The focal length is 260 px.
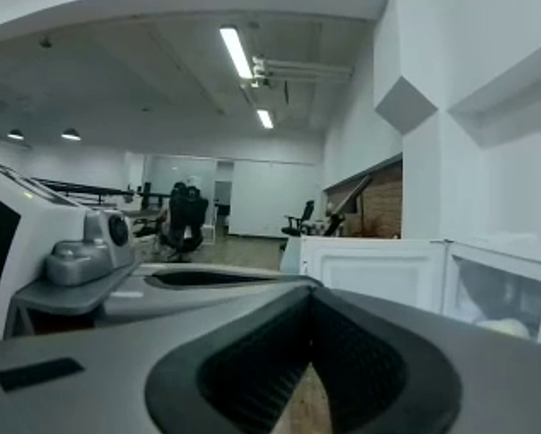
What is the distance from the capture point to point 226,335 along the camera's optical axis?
0.077 m

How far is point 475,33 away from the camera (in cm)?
54.4

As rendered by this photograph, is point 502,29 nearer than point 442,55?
Yes

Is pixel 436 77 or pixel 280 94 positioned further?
pixel 280 94

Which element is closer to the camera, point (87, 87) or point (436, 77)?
point (436, 77)

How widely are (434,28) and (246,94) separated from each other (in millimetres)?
3953

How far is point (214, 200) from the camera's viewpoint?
572.1cm

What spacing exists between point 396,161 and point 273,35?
2507 millimetres

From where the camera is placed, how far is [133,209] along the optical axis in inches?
153.59

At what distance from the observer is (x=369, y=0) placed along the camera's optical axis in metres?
0.967

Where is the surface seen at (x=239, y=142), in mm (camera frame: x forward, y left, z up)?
(5382, 686, 1562)

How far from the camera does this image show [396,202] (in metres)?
1.842

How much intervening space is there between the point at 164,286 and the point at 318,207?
215.42 inches

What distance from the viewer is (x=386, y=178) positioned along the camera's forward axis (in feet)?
6.927

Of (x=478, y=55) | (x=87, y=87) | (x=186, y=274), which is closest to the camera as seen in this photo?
(x=186, y=274)

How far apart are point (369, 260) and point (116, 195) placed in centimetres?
426.3

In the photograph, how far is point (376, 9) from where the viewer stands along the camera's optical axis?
1019 mm

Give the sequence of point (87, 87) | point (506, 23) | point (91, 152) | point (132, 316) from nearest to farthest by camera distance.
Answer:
point (132, 316) < point (506, 23) < point (87, 87) < point (91, 152)

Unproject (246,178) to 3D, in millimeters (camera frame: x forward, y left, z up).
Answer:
(5622, 533, 824)

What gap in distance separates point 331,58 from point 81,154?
624.0 centimetres

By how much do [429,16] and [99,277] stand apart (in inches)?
54.08

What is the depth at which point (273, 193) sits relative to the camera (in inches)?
220.05

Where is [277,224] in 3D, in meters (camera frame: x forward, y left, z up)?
(5.626, -0.141, -0.171)
